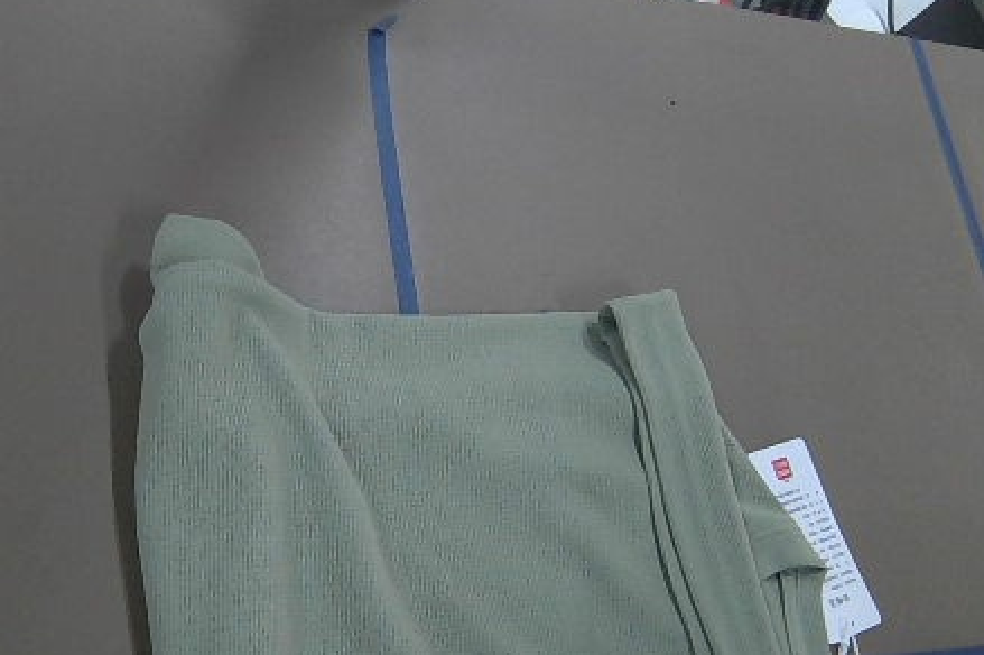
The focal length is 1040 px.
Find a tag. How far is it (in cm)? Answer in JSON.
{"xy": [785, 469], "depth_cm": 54.1}
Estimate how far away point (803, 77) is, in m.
0.652
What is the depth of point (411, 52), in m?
0.553
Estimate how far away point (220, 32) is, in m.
0.517
